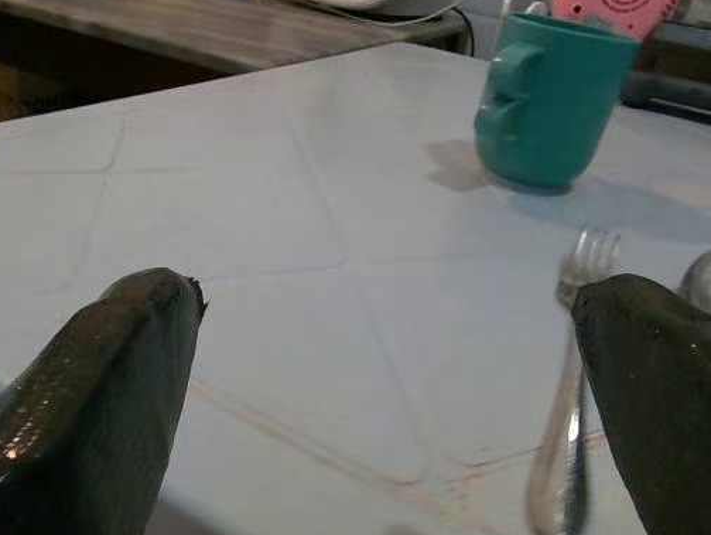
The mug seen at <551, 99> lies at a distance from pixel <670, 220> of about 0.11 m.
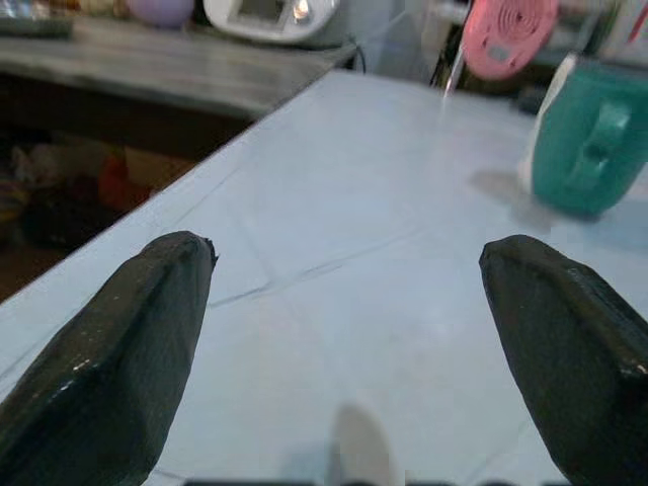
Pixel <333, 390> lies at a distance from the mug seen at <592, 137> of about 0.23 m.
